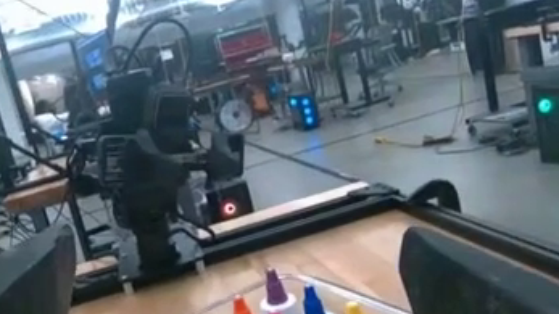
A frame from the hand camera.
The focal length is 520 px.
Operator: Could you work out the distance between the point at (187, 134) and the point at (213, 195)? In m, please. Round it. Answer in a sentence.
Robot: The direct distance between the point at (187, 134) and the point at (213, 195) works out to 2.2 m.
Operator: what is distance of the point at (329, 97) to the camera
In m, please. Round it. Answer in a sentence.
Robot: The camera sees the point at (329, 97) at a depth of 5.7 m.
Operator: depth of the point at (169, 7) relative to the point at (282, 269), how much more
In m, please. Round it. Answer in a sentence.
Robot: Compared with the point at (282, 269), the point at (169, 7) is farther from the lens by 4.5 m.
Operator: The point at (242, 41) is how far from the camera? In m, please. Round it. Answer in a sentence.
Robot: The point at (242, 41) has a depth from the camera of 5.4 m.
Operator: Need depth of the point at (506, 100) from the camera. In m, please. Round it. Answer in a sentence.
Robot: From the viewpoint of this photo, the point at (506, 100) is 4.6 m away.
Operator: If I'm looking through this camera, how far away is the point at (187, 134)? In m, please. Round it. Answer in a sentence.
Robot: From the lens, the point at (187, 134) is about 0.6 m away.
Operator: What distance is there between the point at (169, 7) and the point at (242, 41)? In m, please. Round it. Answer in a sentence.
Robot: The point at (169, 7) and the point at (242, 41) are 0.8 m apart.
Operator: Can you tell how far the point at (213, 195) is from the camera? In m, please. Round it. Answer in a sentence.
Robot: The image puts the point at (213, 195) at a depth of 2.8 m.
